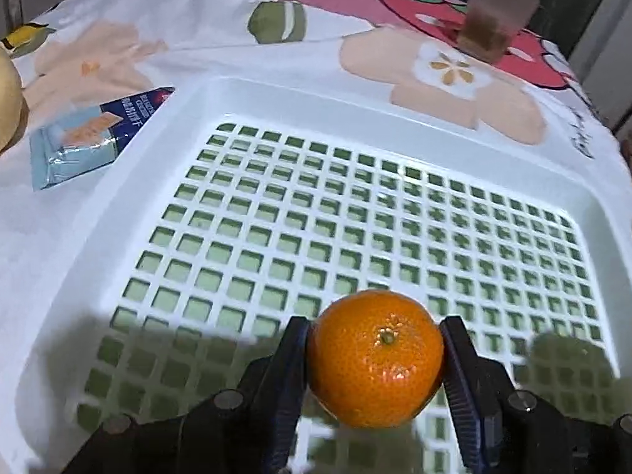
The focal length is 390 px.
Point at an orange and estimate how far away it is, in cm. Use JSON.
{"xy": [374, 349], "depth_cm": 9.4}
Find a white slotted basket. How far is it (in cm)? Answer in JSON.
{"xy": [255, 205], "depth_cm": 19.6}
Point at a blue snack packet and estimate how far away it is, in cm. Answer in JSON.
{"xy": [85, 139], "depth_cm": 17.9}
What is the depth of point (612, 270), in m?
0.226
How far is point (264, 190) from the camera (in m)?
0.204
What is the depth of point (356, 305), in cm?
10.4
